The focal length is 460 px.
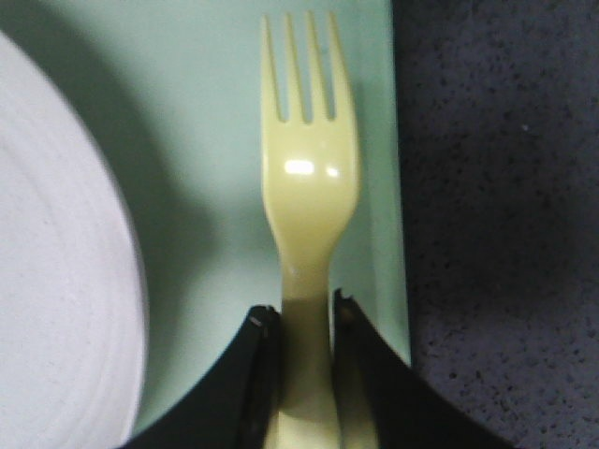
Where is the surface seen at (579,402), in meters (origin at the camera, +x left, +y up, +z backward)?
(-0.101, -0.067, -0.165)

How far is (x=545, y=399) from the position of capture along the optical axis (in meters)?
0.165

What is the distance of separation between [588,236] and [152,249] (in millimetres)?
150

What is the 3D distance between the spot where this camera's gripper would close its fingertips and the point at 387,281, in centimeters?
5.1

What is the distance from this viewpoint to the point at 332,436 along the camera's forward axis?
10.5 cm

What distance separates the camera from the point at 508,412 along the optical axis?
0.167m

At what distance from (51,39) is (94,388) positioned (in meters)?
0.124

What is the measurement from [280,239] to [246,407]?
4.8 centimetres

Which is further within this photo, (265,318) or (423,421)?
(265,318)

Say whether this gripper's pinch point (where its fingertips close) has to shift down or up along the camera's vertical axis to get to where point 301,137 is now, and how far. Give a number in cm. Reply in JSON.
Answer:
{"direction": "up", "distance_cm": 5.1}

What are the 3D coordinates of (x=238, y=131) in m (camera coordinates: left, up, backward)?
(0.020, 0.028, -0.158)

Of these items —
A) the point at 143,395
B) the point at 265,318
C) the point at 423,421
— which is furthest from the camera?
the point at 143,395

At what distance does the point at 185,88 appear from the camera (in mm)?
157

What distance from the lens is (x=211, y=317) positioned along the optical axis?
167 mm

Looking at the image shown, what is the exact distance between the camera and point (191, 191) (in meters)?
0.161

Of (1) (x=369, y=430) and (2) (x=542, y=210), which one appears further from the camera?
(2) (x=542, y=210)

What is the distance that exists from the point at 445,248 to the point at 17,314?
157 millimetres

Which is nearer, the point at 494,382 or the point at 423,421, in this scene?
the point at 423,421

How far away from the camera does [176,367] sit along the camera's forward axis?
0.171m

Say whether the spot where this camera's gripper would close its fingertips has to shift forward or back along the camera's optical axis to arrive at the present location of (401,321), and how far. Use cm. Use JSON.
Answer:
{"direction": "forward", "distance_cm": 4.0}

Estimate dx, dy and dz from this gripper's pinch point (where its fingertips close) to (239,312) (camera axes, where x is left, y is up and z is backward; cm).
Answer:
(2.4, -0.4, -5.0)

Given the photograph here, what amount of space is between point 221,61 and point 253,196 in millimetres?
47

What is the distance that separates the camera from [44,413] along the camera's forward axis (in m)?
0.176

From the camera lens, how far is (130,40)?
0.511ft

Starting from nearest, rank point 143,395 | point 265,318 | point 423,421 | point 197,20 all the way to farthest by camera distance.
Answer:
1. point 423,421
2. point 265,318
3. point 197,20
4. point 143,395

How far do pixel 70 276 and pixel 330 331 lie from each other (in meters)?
0.106

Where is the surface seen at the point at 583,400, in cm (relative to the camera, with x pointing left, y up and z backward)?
(-10.2, -6.6, -16.4)
